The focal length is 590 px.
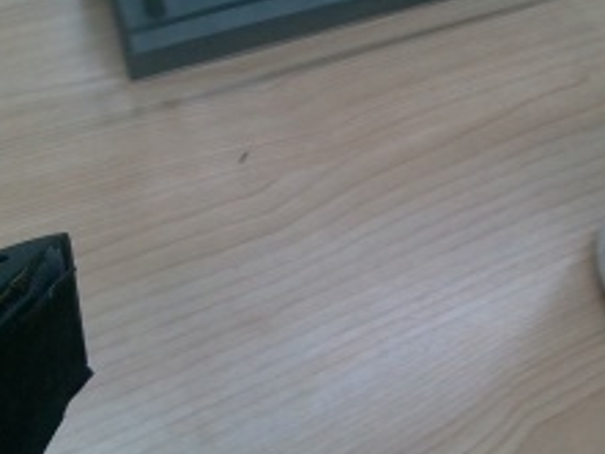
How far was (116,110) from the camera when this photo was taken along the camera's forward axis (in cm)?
25.0

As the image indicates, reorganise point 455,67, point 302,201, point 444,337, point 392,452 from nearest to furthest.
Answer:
point 392,452 < point 444,337 < point 302,201 < point 455,67

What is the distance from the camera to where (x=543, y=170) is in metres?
0.241

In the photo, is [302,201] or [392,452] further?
[302,201]

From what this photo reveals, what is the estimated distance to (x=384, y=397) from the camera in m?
0.181

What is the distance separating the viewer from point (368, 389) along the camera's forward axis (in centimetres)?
18.3

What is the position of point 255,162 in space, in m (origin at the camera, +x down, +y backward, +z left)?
(-0.025, -0.236, 0.018)

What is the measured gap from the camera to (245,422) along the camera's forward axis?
0.574 ft

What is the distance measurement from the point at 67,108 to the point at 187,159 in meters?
0.060

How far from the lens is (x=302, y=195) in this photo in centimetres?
22.7

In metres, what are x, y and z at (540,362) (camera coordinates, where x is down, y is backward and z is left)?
(0.044, -0.190, -0.078)

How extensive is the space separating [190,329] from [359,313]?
56 millimetres

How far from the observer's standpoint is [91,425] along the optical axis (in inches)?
6.80

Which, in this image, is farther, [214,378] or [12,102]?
[12,102]

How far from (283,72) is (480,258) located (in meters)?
0.122

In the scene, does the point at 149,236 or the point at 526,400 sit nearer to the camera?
the point at 526,400

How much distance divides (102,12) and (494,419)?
0.250 meters

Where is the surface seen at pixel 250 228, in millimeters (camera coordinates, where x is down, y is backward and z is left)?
(1, -217, 19)

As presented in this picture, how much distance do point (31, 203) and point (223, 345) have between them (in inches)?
3.66

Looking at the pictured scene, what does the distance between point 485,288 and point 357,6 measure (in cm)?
15.7

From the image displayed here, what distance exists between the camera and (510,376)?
7.38 inches

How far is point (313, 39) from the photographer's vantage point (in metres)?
0.284

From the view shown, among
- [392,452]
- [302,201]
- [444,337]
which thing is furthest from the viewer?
[302,201]
